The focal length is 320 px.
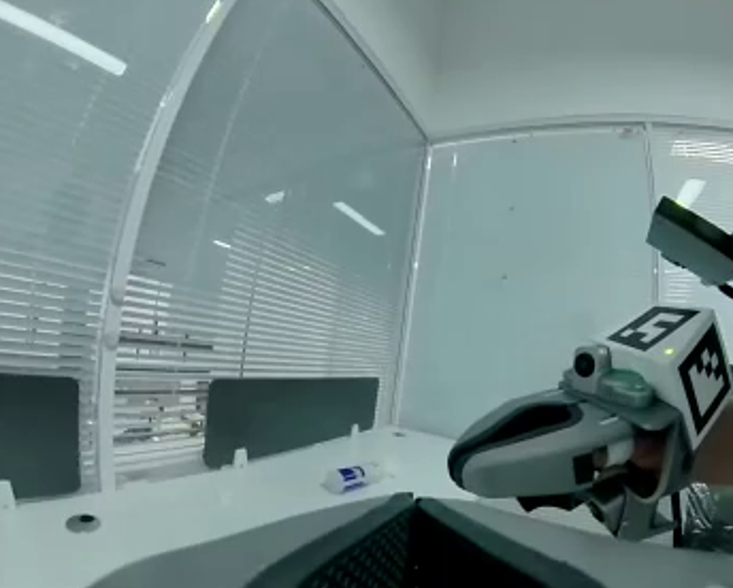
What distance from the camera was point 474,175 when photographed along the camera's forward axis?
158.4 cm

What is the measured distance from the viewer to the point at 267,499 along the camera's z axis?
66.2 centimetres

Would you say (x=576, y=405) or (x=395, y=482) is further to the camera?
(x=395, y=482)

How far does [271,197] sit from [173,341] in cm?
51.8

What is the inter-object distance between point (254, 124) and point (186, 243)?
0.428 metres

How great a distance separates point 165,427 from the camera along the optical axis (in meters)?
0.699

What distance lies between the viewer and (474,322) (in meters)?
1.418

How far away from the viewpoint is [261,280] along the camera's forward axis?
97.6 cm

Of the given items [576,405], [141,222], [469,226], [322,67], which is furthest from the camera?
[469,226]

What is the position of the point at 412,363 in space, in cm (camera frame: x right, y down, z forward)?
(22.3, 34.1, 154.9)

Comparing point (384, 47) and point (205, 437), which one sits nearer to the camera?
point (205, 437)

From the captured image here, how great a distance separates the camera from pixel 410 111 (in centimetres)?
162.7

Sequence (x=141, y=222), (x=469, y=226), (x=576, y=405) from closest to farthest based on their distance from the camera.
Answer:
(x=576, y=405) → (x=141, y=222) → (x=469, y=226)

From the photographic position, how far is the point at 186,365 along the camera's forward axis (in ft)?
2.526

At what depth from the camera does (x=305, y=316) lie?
1.116 metres

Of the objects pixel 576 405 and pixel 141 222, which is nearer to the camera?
pixel 576 405

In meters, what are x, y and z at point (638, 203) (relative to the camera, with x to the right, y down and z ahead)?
(1.156, -0.439, 1.110)

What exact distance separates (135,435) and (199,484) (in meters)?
0.196

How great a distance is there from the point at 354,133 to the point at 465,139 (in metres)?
0.699

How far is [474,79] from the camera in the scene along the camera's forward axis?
1731mm

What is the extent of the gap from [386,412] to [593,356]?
4.648ft

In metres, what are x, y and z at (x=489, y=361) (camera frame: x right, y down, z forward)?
(0.543, 0.293, 1.339)

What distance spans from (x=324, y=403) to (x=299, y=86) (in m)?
1.125
